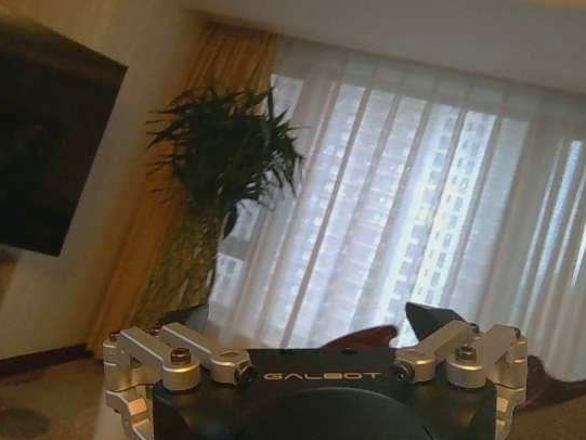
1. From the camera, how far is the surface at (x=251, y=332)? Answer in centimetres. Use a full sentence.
In this image, the depth of the surface at (x=251, y=332) is roughly 258.5 cm.
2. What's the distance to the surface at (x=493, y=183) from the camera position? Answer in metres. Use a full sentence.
The surface at (x=493, y=183) is at a depth of 2.389 m.
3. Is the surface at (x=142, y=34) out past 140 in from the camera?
nope
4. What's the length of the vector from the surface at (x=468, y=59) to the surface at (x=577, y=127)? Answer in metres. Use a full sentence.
Going straight from the surface at (x=468, y=59) to the surface at (x=577, y=127) covers 0.766 m.
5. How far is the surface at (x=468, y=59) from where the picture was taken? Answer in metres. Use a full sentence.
Relative to the camera, the surface at (x=468, y=59) sits at a depth of 2.144 m.
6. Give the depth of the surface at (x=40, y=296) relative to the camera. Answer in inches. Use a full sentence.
The distance from the camera to the surface at (x=40, y=296) is 87.3 in.
